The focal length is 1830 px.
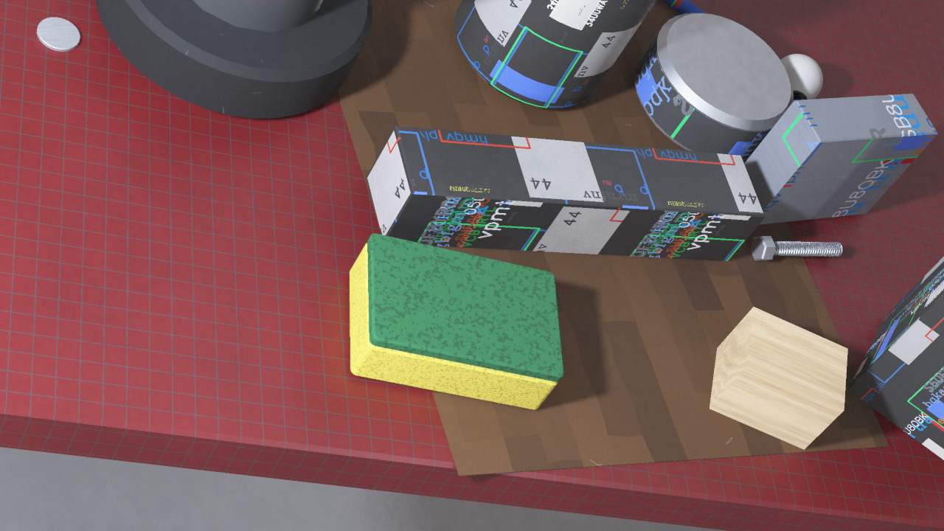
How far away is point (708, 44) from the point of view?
39.53 inches

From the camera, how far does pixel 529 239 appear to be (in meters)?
0.896

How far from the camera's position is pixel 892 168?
0.990 m

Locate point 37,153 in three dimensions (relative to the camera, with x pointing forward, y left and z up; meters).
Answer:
(0.821, 0.195, 0.050)

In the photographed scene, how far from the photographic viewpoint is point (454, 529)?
5.872ft

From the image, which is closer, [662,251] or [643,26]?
[662,251]

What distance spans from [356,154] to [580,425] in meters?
0.175

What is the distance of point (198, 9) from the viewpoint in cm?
86.4

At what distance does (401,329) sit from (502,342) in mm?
49

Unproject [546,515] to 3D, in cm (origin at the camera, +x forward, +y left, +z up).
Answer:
(184.4, -7.5, -25.2)

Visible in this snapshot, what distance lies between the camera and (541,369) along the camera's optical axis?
0.820 metres

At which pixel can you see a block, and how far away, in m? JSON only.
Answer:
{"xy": [779, 378], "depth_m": 0.868}

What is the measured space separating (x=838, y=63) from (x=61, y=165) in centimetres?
50.0

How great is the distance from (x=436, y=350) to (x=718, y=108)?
0.257 meters

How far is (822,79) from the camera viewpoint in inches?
41.26

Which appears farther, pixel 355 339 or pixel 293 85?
pixel 293 85

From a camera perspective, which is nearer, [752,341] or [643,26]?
[752,341]

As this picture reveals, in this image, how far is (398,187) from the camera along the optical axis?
33.73 inches

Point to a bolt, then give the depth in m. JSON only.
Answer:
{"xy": [772, 248], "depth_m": 0.961}
